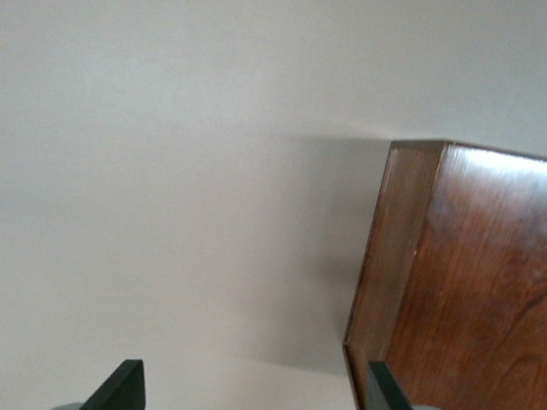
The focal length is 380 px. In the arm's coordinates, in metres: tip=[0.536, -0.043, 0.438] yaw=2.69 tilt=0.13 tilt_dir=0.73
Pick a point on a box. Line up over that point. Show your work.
Box: at (490, 312)
Where the gripper would land: (285, 220)
Offset right in the picture ~ 0.221 m
Offset up in the picture ~ -0.067 m
Picture right, in the arm's axes = (cos(yaw), sin(yaw)) = (cos(2.69), sin(2.69)) = (-0.900, 0.436)
Picture up, in the arm's axes = (-sin(yaw), cos(yaw)) = (-0.436, -0.900)
Move = offset right * picture right + offset up * picture up = 0.221 * (-0.900, 0.436) + (-0.067) * (-0.436, -0.900) = (-0.170, 0.157) m
Target = tip + move = (0.536, -0.043) + (-0.170, 0.157) = (0.366, 0.114) m
Length of the move = sqrt((-0.170)**2 + 0.157**2) = 0.231 m
Already lined up (within 0.02 m)? 0.231 >= 0.02, so no
